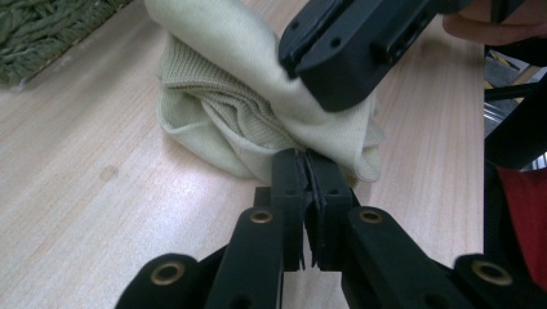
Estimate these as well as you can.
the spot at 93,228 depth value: 9.3 cm
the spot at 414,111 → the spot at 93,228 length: 15.6 cm
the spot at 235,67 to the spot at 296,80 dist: 1.8 cm
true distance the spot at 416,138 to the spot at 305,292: 9.5 cm
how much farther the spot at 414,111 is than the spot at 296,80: 7.2 cm
